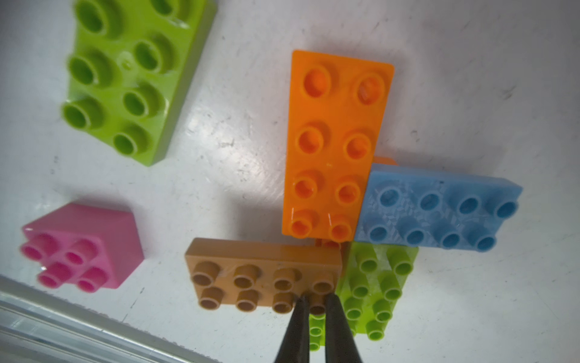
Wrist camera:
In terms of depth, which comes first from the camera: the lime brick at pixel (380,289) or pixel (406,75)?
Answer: pixel (406,75)
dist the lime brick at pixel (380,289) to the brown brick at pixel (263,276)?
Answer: 5.9 cm
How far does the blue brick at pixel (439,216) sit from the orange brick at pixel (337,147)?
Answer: 5.4 cm
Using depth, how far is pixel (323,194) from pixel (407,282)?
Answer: 9.5 cm
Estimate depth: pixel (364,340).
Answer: 15.7 cm
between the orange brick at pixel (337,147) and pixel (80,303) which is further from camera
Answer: pixel (80,303)
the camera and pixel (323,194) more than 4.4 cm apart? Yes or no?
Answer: yes
